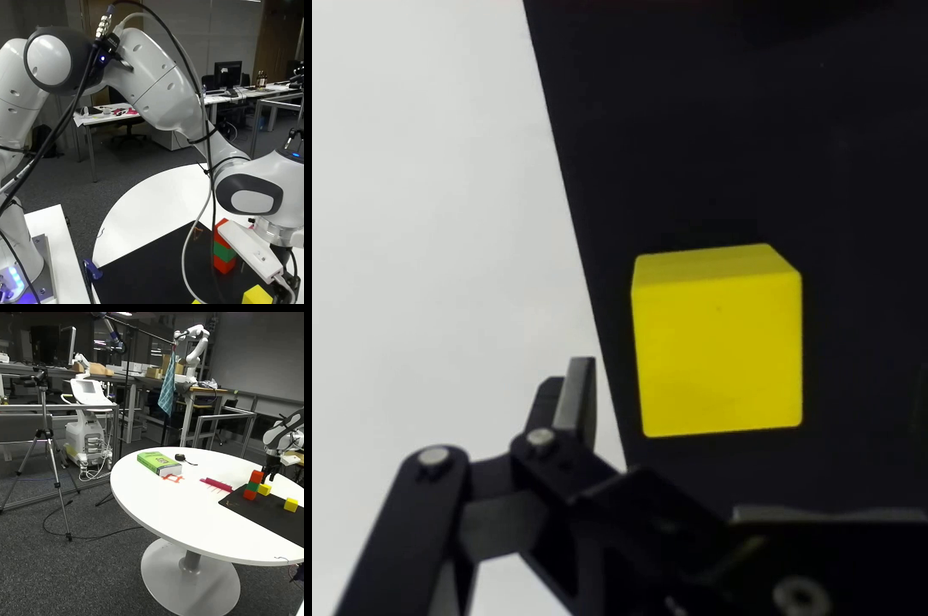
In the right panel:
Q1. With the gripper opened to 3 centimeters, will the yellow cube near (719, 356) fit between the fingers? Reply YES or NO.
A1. NO.

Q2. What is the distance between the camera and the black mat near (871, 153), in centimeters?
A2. 22.3 centimeters.

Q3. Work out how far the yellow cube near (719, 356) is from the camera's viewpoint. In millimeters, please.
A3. 190 millimeters.

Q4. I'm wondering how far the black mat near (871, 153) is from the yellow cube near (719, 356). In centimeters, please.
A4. 9.7 centimeters.

